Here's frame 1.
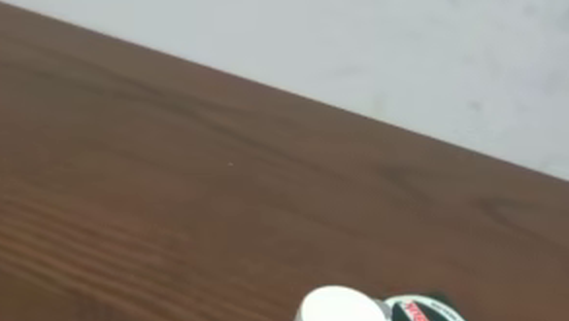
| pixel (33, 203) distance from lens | 402 millimetres. |
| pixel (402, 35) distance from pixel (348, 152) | 121 millimetres. |
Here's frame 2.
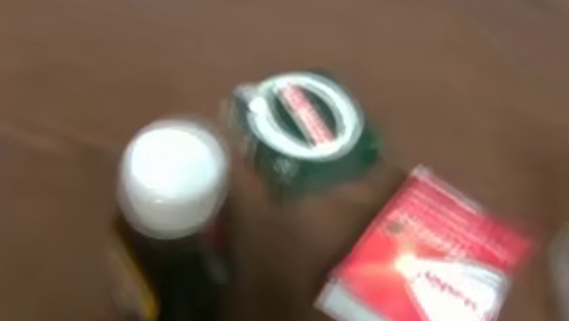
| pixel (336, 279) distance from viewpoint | 272 millimetres. |
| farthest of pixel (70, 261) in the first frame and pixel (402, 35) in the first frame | Pixel (402, 35) in the first frame. |
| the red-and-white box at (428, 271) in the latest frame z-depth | 275 millimetres. |
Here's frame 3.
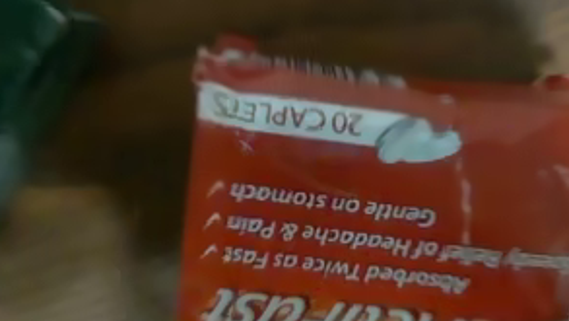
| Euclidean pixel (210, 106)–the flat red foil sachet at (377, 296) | 38 millimetres. |
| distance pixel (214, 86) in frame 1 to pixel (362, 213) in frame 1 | 218 millimetres. |
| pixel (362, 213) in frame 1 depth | 469 millimetres. |
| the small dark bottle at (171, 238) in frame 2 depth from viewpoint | 195 millimetres. |
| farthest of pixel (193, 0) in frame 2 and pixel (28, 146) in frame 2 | Pixel (193, 0) in frame 2. |
